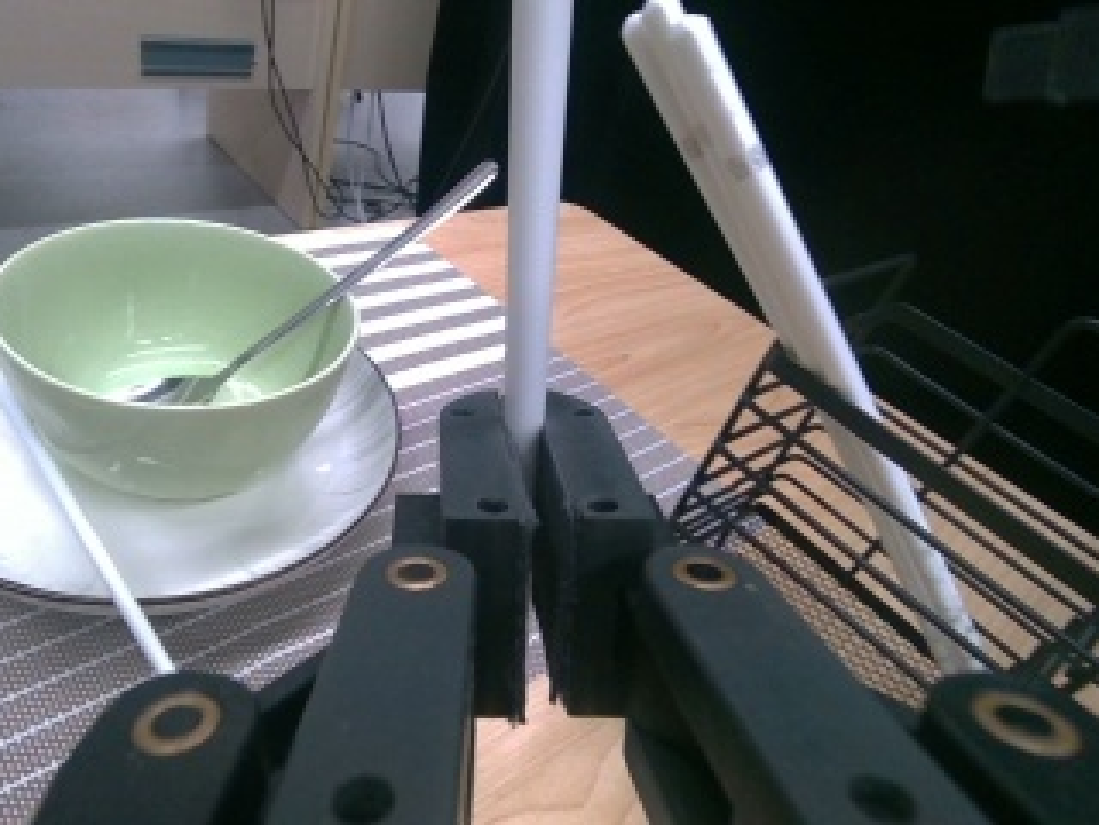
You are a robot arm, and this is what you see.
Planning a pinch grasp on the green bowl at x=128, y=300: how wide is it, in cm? 11.2 centimetres.
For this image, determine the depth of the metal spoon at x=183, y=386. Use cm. 27.3 centimetres.
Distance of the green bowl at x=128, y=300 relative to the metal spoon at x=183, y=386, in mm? 51 millimetres.
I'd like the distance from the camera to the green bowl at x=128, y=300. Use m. 0.295 metres.
